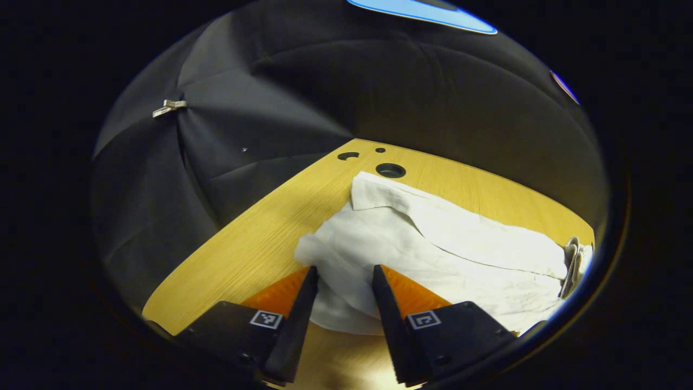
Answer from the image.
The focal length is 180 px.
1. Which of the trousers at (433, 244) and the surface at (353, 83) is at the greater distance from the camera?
the surface at (353, 83)
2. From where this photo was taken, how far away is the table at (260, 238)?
180 millimetres
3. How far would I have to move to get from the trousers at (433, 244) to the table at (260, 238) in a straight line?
190 millimetres
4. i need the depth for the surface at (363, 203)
209 millimetres
